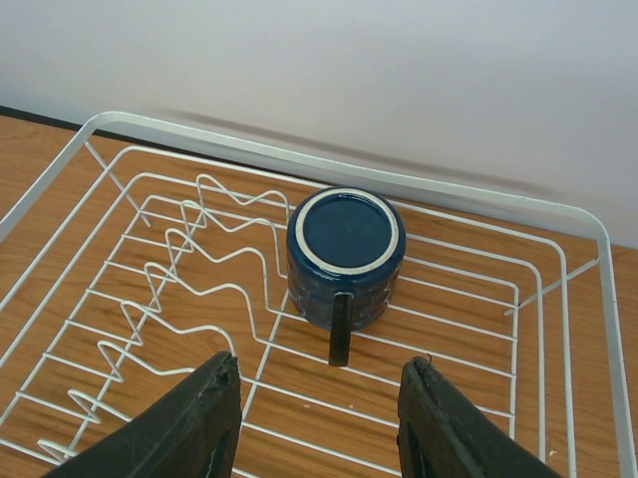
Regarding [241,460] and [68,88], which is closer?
[241,460]

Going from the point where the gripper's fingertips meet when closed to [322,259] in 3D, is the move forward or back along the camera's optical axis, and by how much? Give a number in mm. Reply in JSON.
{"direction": "forward", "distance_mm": 161}

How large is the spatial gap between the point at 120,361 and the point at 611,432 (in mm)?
398

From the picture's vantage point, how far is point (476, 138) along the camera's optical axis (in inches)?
13.27

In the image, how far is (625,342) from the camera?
337mm

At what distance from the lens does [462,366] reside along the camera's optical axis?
0.33 metres

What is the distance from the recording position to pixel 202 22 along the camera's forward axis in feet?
1.05

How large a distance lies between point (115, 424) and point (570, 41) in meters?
0.43

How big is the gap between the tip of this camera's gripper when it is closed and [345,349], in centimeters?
17.8

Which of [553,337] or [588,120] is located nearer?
[588,120]

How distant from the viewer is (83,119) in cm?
49.0

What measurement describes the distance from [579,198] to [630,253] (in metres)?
0.09

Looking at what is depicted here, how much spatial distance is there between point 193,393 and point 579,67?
312mm

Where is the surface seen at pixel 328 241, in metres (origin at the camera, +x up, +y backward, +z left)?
(-0.003, -0.266, -0.007)

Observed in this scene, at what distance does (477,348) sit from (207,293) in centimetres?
24.4

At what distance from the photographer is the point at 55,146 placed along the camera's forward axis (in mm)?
464

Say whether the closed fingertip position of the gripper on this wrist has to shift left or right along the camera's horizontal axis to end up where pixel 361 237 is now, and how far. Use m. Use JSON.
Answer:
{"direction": "right", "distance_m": 0.028}

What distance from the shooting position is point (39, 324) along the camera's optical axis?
34.6 centimetres

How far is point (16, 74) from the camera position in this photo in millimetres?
453

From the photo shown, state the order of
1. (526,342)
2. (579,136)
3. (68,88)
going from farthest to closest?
1. (68,88)
2. (526,342)
3. (579,136)

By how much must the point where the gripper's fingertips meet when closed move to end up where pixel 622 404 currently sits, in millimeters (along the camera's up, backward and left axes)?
(-58, -114, -163)

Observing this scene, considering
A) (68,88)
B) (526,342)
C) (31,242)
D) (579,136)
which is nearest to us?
(579,136)

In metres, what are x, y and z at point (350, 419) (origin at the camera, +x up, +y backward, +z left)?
(-0.144, -0.305, -0.025)

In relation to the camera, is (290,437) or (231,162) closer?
(290,437)

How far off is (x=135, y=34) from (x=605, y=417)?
0.52 m

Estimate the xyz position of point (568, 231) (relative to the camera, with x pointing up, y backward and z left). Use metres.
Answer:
(0.006, -0.396, -0.256)

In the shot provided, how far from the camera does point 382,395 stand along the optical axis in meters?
0.32
